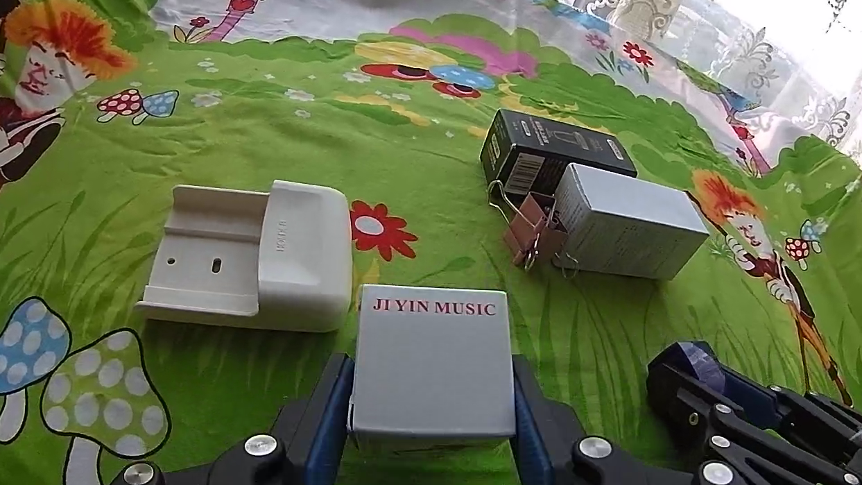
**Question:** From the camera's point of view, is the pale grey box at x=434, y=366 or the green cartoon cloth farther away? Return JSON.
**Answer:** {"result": "green cartoon cloth"}

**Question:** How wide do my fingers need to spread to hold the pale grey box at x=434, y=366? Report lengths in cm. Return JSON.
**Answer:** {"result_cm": 3.8}

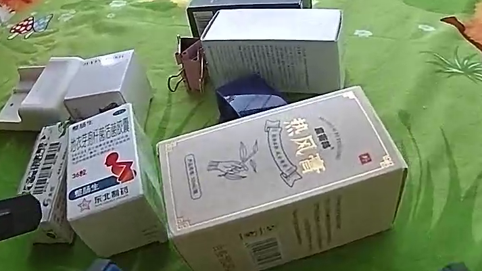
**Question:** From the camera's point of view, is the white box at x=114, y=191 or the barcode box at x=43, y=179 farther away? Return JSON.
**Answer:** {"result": "barcode box"}

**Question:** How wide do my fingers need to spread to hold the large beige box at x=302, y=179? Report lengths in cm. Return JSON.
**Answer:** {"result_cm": 6.7}

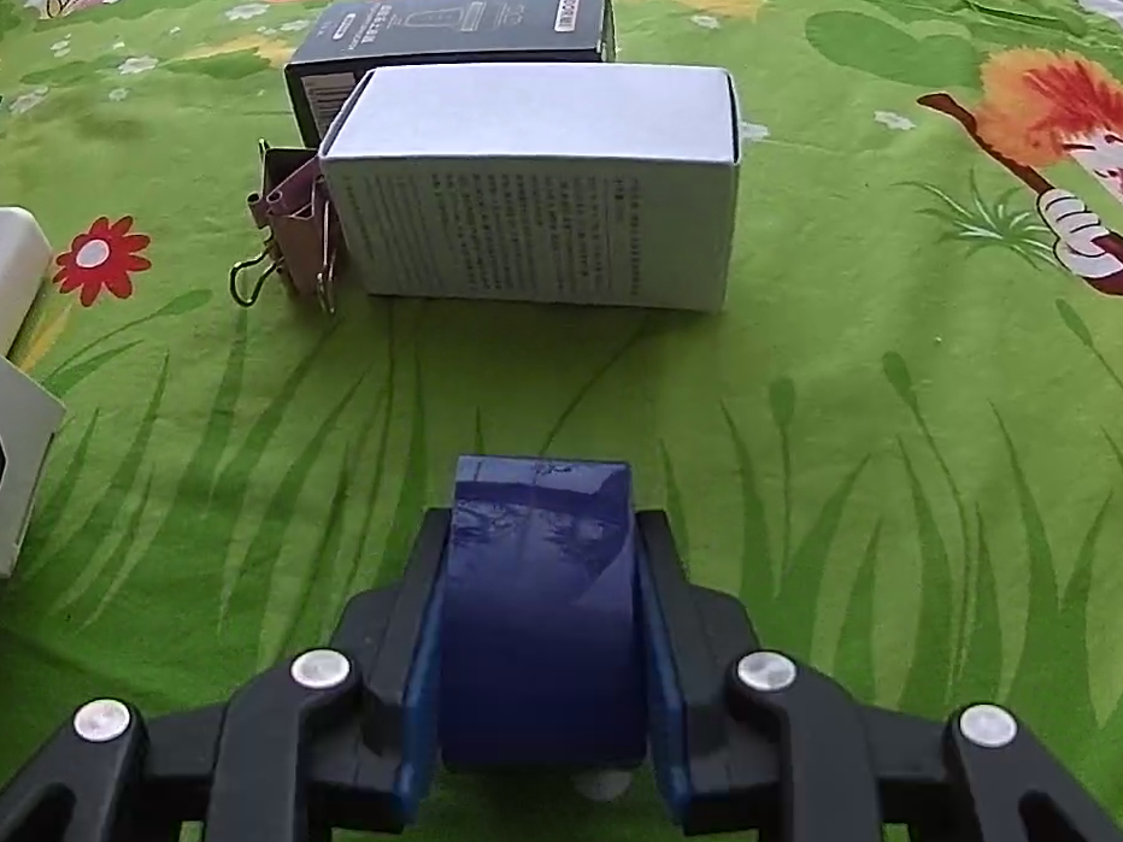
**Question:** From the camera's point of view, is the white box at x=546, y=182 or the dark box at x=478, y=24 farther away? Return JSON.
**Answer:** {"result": "dark box"}

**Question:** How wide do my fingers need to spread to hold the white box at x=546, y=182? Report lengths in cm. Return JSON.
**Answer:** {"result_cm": 5.2}

